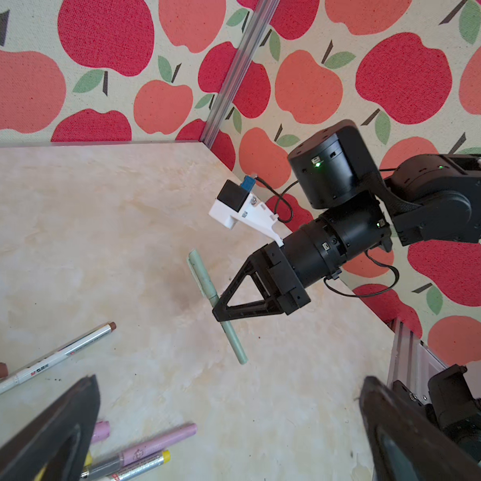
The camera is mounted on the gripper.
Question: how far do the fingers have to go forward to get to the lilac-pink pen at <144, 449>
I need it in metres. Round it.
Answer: 0.09 m ahead.

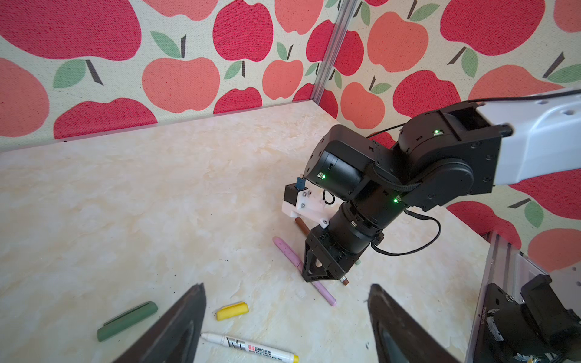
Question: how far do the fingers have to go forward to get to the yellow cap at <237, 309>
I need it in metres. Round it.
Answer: 0.11 m ahead.

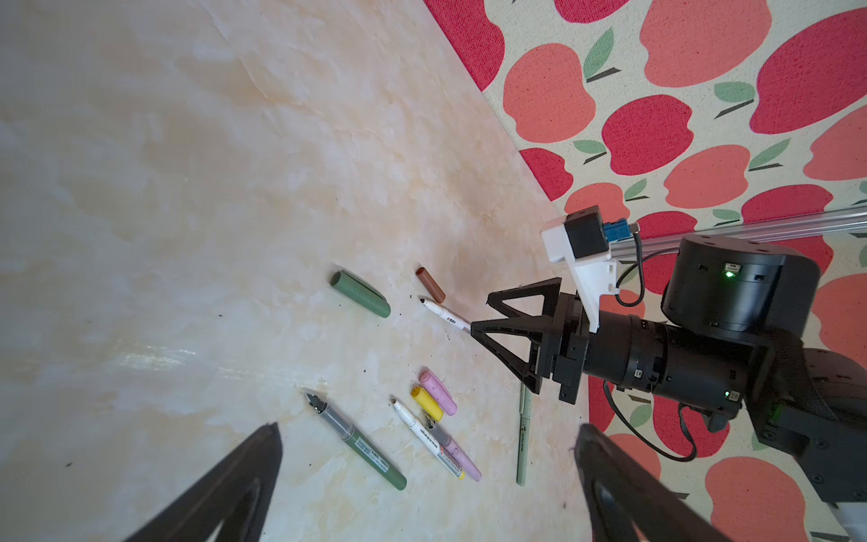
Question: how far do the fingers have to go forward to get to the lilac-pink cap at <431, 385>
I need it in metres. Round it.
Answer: 0.15 m ahead.

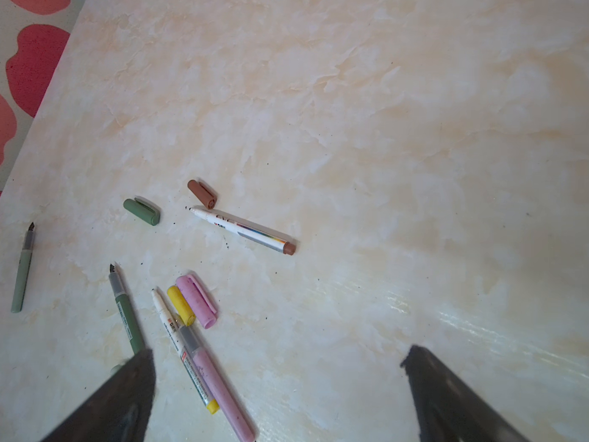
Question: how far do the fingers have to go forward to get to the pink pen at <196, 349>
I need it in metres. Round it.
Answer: 0.11 m ahead.

